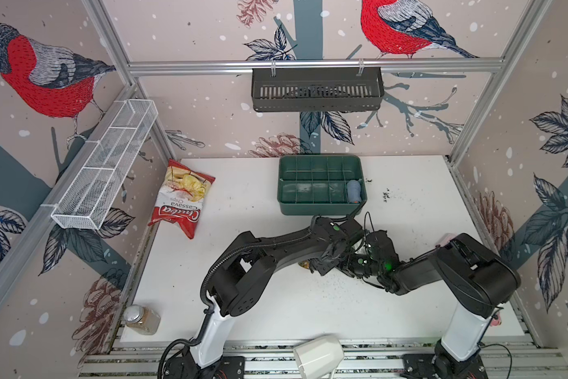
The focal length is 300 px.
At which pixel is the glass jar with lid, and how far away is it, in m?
(145, 321), 0.762 m
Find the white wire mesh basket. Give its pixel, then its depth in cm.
(84, 202), 70.6 cm
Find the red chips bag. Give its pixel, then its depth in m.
(184, 189), 1.052 m
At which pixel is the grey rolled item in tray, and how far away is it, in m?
(353, 188), 1.040 m
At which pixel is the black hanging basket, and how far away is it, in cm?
(273, 91), 94.7 cm
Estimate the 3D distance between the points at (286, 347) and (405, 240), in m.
0.504
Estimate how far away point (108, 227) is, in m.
0.875
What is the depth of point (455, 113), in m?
1.094
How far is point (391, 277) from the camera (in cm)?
72.8
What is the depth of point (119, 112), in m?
0.867
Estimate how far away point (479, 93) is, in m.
1.038
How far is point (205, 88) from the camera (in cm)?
103.9
